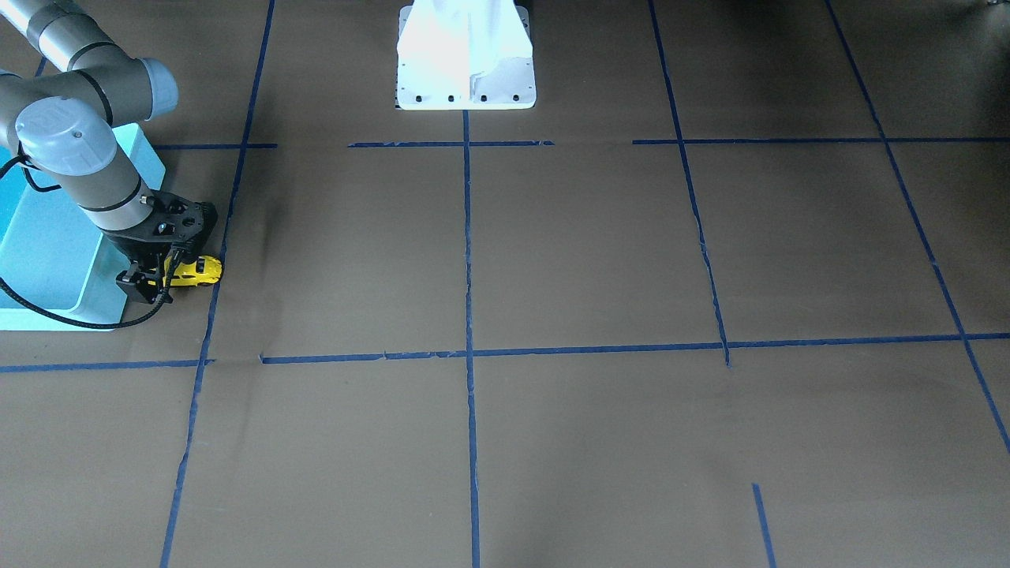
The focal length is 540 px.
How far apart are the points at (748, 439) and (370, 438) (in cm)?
55.1
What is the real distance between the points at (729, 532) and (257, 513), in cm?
64.0
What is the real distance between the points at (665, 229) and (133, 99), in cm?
80.2
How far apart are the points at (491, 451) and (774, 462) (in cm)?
40.8
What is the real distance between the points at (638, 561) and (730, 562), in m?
0.122
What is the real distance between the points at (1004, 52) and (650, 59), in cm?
76.1
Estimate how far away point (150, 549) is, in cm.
70.4
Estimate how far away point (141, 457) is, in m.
0.753
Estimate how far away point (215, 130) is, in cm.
97.9
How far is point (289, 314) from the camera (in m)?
0.848
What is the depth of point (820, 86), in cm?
109.9
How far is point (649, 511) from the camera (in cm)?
75.2
